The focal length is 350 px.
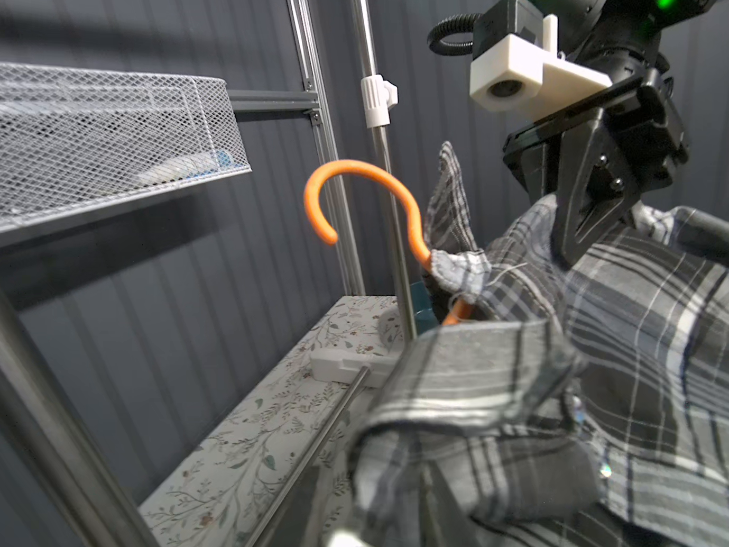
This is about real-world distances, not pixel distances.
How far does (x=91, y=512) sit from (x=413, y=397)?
0.496 feet

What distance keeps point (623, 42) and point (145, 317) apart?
56.7 cm

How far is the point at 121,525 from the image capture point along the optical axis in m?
0.16

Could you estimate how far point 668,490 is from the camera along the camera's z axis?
0.14 meters

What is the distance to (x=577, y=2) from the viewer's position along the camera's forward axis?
0.24 meters

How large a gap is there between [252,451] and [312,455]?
101 mm

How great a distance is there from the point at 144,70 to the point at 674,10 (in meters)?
0.56

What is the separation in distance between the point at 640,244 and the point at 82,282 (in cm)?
53.8

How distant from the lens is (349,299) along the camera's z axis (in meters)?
0.89

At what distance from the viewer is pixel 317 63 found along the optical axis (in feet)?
2.55

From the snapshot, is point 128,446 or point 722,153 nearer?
point 128,446

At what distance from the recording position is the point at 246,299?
0.64 meters

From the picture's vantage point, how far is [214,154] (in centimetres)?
43.3

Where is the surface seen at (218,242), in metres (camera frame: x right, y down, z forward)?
(-0.238, -0.048, 0.586)

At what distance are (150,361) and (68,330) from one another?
0.342 feet

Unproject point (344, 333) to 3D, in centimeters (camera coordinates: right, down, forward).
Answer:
(-4.2, 11.9, 74.8)

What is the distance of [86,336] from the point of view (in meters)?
0.42

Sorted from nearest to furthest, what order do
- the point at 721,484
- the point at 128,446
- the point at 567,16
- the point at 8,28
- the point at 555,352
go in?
the point at 555,352
the point at 721,484
the point at 567,16
the point at 8,28
the point at 128,446

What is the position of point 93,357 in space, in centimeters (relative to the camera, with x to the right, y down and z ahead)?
(-32.0, 9.3, 42.3)

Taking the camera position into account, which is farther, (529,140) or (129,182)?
(129,182)

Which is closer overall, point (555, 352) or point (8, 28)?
point (555, 352)

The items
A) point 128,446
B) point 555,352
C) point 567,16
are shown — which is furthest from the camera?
point 128,446

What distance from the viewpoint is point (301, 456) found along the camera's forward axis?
18.55 inches
